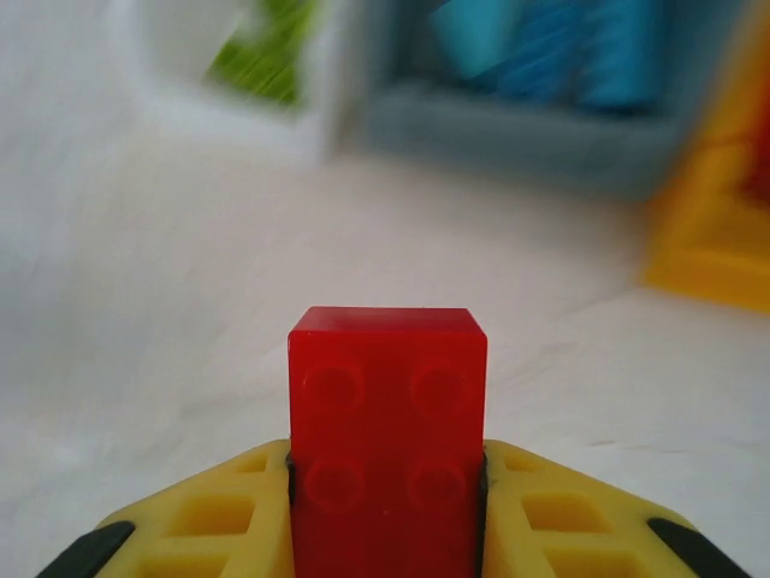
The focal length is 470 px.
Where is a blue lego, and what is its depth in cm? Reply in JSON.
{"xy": [623, 30], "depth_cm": 25.0}
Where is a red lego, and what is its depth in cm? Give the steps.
Location: (386, 382)
Edge pixels: (291, 442), (481, 442)
Size in the image = 481 - 291 = 190 px
Physical size ≈ 3.1 cm
Distance from the camera = focal length * physical size / size in the image = 470 * 3.1 / 190 = 7.7 cm
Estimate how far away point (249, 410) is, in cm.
28.4
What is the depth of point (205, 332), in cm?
29.3
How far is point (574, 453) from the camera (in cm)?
25.8
